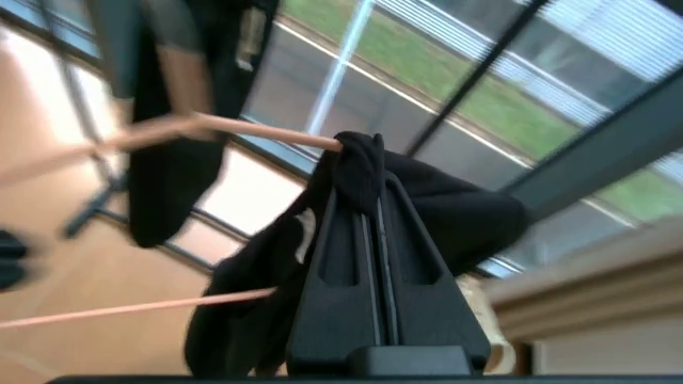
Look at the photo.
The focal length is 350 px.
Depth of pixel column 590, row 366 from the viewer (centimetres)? Approx. 91.5 centimetres.
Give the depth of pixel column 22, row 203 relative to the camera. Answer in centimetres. Approx. 99.2 centimetres.
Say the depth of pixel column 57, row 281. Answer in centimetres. Approx. 94.3 centimetres.
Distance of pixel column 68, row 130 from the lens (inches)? Approx. 43.2 inches.
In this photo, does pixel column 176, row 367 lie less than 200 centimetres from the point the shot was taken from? Yes.
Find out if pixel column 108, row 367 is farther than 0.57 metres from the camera Yes.
